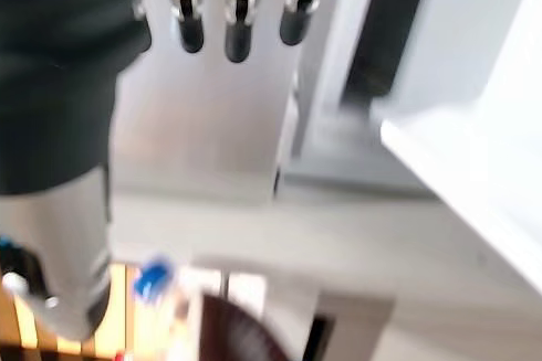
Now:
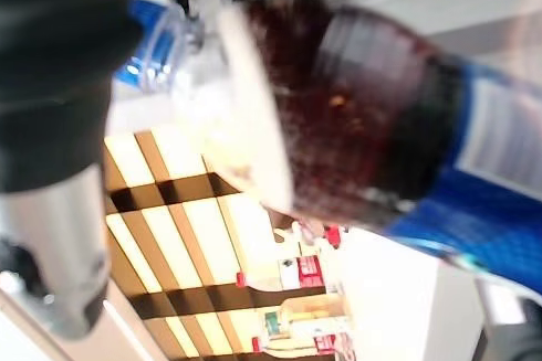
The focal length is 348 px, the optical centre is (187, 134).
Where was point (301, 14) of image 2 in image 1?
moved
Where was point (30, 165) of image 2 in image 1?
on the gripper
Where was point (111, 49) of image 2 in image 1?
on the gripper
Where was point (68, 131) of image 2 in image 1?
on the gripper
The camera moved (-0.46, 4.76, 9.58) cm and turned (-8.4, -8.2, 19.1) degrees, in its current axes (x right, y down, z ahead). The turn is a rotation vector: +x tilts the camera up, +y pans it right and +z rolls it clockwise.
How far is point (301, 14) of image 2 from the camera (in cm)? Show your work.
Match in image 1: it moved, so can't triangulate
Depth ≈ 10.7 cm
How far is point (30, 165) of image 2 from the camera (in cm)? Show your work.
Match in image 1: it moves with the camera, so can't triangulate
Depth ≈ 6.4 cm
